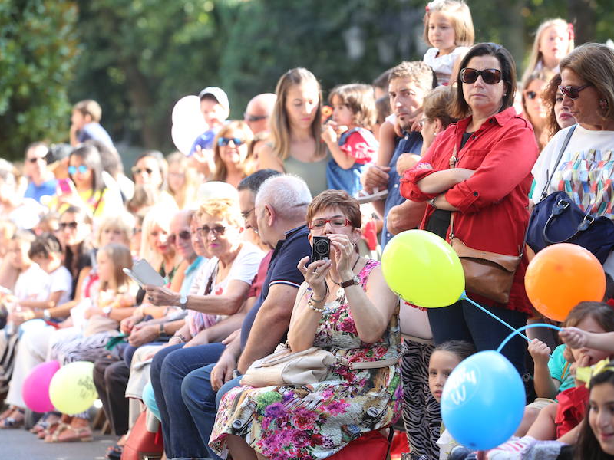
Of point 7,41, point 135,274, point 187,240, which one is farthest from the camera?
point 7,41

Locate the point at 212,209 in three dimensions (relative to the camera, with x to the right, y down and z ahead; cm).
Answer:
(-57, -12, 1198)

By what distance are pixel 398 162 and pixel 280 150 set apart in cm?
343

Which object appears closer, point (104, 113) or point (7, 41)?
point (7, 41)

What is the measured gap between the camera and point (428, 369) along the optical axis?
9.55m

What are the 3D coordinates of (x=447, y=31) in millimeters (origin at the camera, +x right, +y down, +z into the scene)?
(887, -1257, 12580)

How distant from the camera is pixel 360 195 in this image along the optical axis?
1199cm

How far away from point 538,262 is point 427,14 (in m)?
5.04

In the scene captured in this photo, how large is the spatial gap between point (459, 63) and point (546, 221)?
3.59ft

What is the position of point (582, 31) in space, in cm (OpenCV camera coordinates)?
(520, -377, 3757)

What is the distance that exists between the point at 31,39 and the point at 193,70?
84.7 ft

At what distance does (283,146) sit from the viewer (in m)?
14.2

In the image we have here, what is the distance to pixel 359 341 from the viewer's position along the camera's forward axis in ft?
30.4

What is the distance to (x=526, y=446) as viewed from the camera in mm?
7490

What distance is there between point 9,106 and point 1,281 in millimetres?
13037

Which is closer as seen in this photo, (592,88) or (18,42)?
(592,88)

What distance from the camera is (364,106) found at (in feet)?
46.1

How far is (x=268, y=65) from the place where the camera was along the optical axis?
1886 inches

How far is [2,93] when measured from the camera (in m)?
29.3

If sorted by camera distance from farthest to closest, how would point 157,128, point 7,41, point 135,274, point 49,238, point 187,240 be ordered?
point 157,128
point 7,41
point 49,238
point 187,240
point 135,274

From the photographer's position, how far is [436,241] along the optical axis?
326 inches

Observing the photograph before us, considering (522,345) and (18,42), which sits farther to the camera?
(18,42)

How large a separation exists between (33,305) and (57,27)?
562 inches
